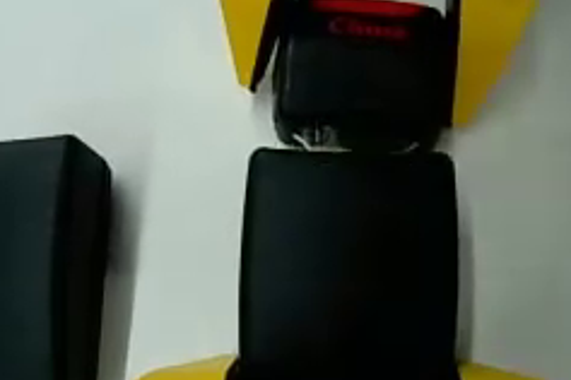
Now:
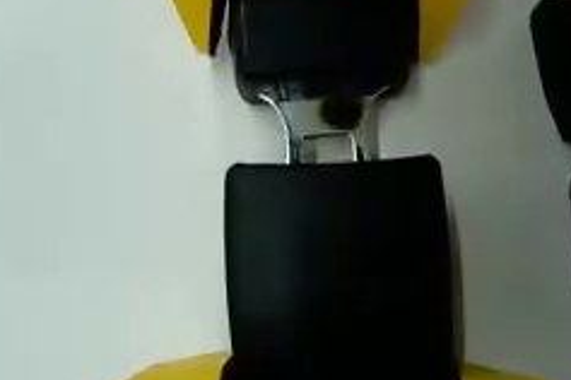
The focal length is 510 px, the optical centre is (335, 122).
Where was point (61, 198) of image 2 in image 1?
out of view
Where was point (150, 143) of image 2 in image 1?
out of view
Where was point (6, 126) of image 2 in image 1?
out of view
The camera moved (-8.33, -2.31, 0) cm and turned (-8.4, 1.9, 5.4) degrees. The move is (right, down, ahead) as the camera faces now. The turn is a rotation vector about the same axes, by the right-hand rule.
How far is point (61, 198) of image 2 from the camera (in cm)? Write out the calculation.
In image 1: out of view, so can't triangulate
Depth ≈ 14.4 cm
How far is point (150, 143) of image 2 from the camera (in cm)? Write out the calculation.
In image 1: out of view, so can't triangulate
Depth ≈ 15.1 cm
